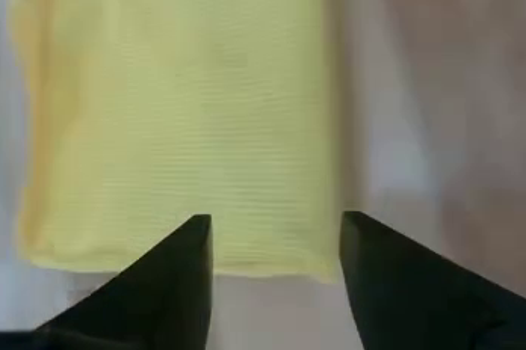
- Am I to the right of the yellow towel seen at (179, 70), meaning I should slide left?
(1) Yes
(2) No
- (1) Yes
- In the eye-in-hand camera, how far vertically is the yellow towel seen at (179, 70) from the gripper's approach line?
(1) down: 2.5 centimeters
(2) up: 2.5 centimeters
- (2) up: 2.5 centimeters
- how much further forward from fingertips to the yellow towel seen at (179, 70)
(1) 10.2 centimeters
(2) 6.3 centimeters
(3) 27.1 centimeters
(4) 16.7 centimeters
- (2) 6.3 centimeters
